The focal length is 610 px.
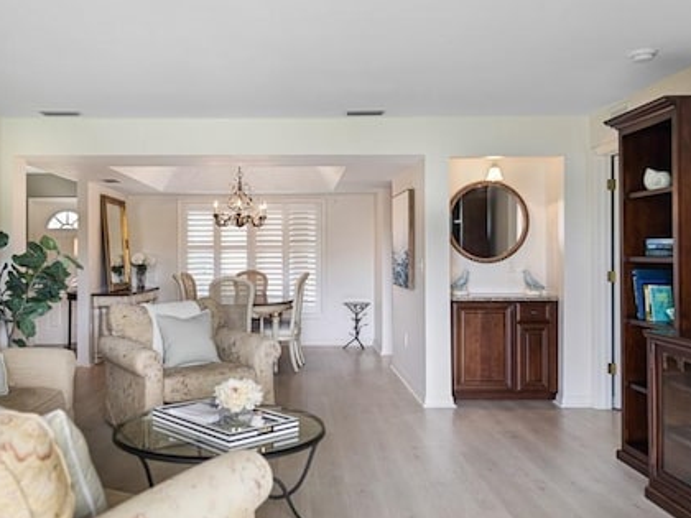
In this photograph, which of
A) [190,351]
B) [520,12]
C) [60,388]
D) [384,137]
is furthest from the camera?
[384,137]

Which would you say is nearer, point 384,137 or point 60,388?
point 60,388

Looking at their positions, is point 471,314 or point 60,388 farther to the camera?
point 471,314

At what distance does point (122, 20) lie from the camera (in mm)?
2674

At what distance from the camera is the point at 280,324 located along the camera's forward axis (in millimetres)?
6682

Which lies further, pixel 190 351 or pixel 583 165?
pixel 583 165

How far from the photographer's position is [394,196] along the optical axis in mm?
6827

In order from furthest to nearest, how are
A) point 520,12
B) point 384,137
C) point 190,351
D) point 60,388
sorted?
1. point 384,137
2. point 190,351
3. point 60,388
4. point 520,12

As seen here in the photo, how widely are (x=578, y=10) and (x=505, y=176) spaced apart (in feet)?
9.93

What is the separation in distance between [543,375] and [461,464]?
1878mm

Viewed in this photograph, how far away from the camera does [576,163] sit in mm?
5157

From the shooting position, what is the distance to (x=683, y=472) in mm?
3151

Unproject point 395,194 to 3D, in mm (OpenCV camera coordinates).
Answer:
(531, -705, 6706)

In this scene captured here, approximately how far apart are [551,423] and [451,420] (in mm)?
727

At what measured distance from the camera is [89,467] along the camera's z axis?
5.03 feet

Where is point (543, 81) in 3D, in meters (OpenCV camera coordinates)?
(1.25, -1.14, 3.99)

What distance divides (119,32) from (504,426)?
3687 millimetres

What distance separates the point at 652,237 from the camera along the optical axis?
12.4 ft

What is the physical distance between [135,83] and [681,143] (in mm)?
3085

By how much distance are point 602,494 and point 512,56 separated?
2394mm

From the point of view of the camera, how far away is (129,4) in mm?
2494

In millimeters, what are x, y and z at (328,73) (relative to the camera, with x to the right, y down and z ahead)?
(-110, -1118, 3620)

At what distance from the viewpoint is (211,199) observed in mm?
8178
